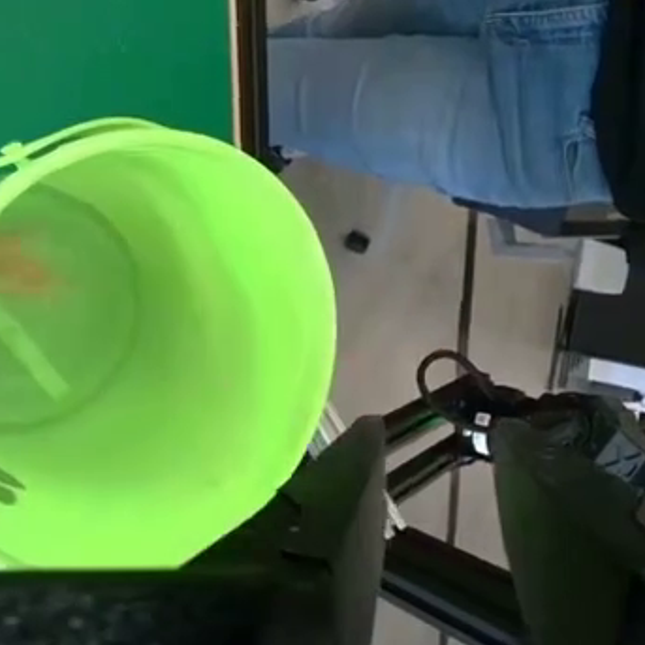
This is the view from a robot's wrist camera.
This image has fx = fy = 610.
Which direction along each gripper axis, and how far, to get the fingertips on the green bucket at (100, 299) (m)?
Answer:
left 0.147, down 0.026, forward 0.179
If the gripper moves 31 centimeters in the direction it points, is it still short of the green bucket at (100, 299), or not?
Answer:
No.
